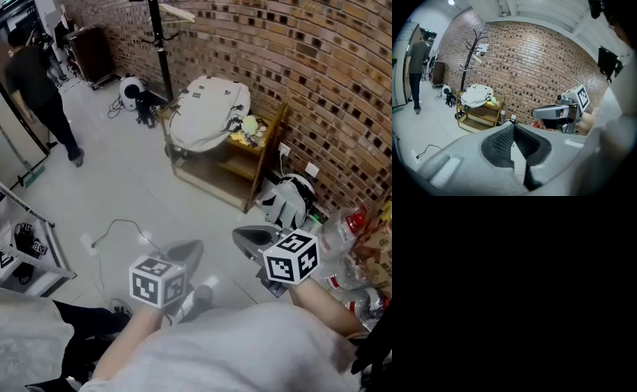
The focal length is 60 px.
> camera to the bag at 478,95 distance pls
Around 66 centimetres.
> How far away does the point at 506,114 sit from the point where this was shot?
Around 115 centimetres.
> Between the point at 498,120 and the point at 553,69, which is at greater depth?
The point at 498,120.
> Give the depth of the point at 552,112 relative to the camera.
Around 13 centimetres.
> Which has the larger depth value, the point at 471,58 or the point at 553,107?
The point at 471,58.
